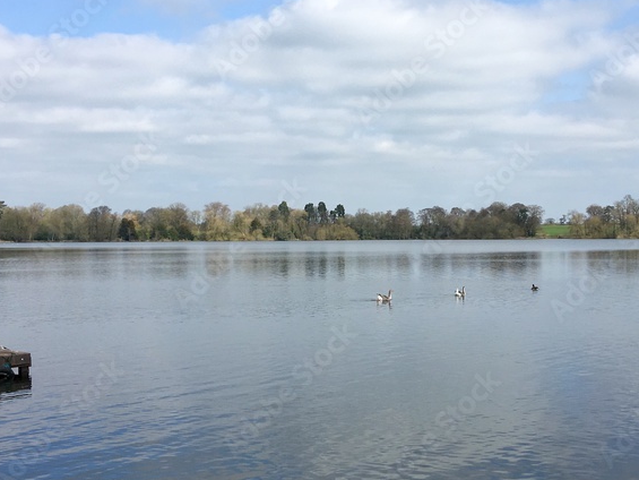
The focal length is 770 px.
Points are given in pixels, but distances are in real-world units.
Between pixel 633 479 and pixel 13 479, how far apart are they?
1084 cm

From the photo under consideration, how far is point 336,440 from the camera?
15625 mm

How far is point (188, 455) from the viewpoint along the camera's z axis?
1486 cm

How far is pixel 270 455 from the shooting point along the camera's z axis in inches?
581

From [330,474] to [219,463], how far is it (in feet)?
7.30

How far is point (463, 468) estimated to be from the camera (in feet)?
44.6

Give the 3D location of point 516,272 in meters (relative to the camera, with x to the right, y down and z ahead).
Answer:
(18.02, 3.02, 70.27)

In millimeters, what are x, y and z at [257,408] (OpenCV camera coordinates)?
(-1512, 4110, 18711)

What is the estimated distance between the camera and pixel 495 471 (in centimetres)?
1339

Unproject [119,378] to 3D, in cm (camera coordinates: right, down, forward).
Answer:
(-587, 410, 2274)

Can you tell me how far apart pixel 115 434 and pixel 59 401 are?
4344 mm

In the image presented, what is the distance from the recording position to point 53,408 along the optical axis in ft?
64.1

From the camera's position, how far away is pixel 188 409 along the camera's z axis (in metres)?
18.7

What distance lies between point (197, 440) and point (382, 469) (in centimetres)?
431

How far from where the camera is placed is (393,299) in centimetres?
4615

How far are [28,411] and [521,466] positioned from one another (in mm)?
12294

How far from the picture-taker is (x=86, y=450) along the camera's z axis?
15.5 m
